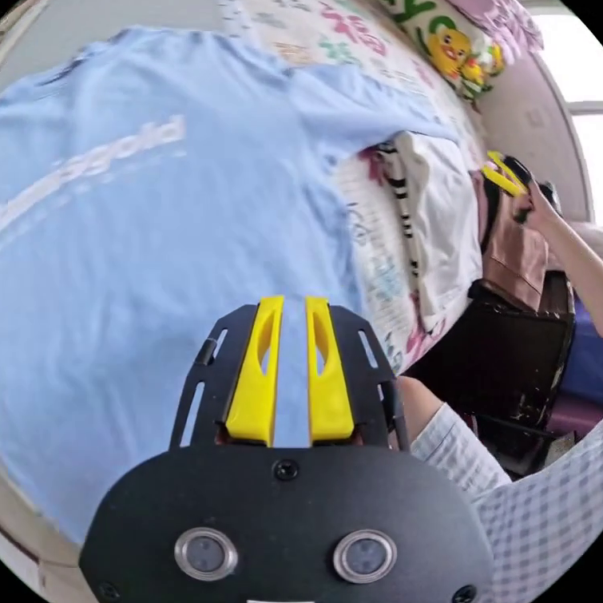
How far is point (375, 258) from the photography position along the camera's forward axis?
1.085ft

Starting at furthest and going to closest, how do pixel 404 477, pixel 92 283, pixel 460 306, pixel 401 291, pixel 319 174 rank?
pixel 460 306
pixel 401 291
pixel 319 174
pixel 92 283
pixel 404 477

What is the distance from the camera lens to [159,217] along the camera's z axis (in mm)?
171

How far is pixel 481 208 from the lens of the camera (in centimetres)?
47.1

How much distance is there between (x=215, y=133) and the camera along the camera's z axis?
181 mm

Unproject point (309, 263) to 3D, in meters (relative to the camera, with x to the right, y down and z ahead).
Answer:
(0.009, -0.042, 0.252)

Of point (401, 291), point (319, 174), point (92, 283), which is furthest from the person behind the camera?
point (401, 291)

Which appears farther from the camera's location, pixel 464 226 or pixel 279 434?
pixel 464 226

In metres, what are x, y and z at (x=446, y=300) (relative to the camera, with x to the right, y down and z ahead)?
(0.317, 0.000, 0.432)

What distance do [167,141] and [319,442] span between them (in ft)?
0.859

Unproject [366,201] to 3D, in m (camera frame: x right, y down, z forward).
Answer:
(0.099, -0.150, 0.313)

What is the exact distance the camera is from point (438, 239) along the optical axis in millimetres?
377

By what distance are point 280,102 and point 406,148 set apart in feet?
0.692

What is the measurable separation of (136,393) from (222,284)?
0.457ft

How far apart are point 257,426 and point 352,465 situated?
0.099 feet

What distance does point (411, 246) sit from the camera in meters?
0.368

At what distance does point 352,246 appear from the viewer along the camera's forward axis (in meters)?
0.293

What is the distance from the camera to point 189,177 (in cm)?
17.9

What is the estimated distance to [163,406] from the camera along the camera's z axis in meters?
0.185

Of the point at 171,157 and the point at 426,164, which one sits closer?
the point at 171,157

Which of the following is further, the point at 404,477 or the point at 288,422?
the point at 288,422

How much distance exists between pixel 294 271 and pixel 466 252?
0.442 meters

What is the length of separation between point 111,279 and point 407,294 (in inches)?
16.68
